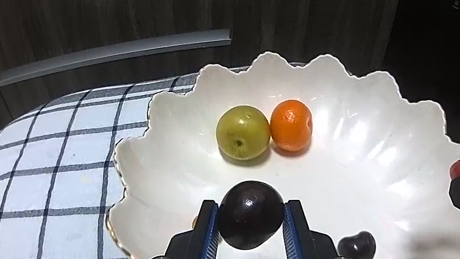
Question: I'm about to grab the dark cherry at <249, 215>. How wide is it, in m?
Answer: 0.03 meters

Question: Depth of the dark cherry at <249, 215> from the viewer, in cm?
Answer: 11 centimeters

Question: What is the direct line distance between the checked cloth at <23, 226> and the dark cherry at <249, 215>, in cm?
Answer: 24 centimeters

